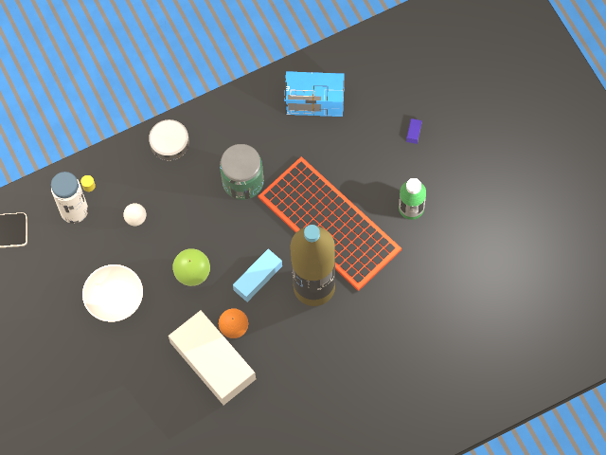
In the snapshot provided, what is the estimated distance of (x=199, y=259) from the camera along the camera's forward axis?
3.60m

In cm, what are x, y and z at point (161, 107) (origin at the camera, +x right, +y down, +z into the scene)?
(-37.1, -31.4, 455.1)

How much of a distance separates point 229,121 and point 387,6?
1010 millimetres

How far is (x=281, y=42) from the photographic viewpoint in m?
4.61

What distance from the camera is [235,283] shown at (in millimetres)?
3612

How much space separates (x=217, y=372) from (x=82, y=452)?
12.50 inches

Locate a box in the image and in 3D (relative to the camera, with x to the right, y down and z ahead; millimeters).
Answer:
(313,94), at (23, -285, 3724)

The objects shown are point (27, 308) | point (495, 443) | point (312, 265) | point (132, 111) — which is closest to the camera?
point (312, 265)

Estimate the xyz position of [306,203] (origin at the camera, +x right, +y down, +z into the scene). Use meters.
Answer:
(0.007, -0.051, 3.694)

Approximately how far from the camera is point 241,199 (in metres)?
3.71

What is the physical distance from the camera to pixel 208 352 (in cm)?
354.2

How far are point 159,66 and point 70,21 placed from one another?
28.0 centimetres

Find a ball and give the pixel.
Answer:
(134, 214)

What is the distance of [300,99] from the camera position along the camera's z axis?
3.72 metres

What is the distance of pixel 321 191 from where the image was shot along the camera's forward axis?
3707mm

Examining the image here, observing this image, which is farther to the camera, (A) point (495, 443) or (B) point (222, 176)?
(A) point (495, 443)

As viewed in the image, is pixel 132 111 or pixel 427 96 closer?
pixel 427 96

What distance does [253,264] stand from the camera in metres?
3.63

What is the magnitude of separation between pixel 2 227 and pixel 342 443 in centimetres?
86.1
